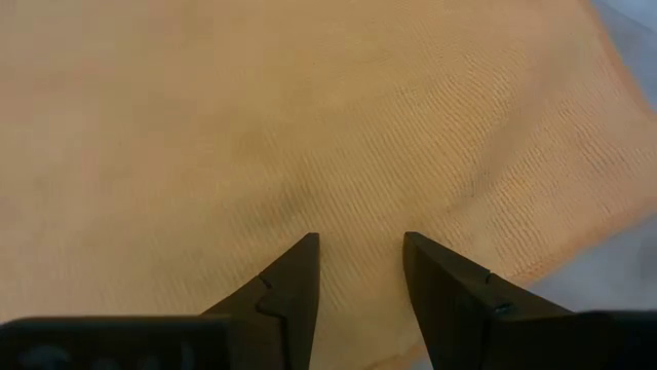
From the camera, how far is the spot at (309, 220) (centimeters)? 11.6 centimeters
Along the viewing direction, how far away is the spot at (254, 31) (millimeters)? 134 millimeters
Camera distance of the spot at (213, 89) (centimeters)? 12.7 centimeters
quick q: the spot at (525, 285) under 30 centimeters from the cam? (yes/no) yes
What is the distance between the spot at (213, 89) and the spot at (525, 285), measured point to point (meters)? 0.133 meters
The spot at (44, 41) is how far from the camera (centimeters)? 12.6 centimeters
